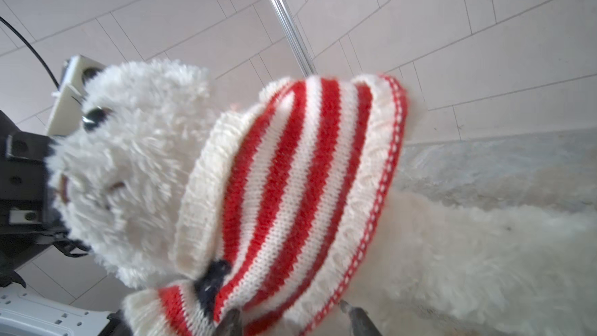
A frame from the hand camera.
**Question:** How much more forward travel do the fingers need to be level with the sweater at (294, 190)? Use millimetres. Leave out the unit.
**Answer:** 26

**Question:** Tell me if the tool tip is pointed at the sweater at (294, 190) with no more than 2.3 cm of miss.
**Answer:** No

